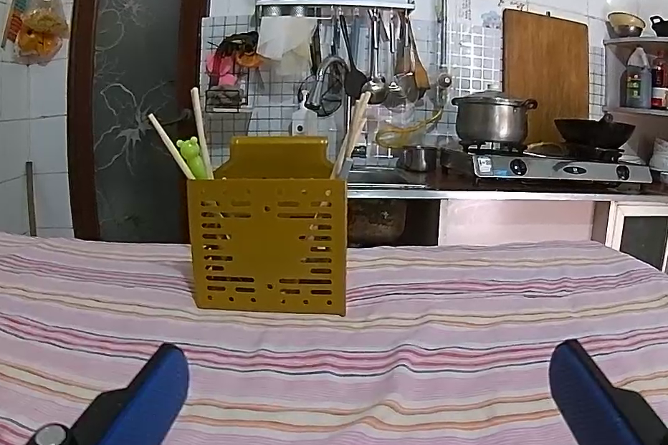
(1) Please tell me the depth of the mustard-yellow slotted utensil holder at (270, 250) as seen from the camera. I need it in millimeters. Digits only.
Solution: 410
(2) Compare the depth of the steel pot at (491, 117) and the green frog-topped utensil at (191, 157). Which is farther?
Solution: steel pot
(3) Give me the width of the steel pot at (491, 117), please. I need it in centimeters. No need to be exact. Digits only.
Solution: 23
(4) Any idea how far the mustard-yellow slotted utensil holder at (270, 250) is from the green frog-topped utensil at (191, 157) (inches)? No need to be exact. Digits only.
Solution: 5
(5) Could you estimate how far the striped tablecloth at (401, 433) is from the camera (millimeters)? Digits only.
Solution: 247
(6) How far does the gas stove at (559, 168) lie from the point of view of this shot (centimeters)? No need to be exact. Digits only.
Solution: 130
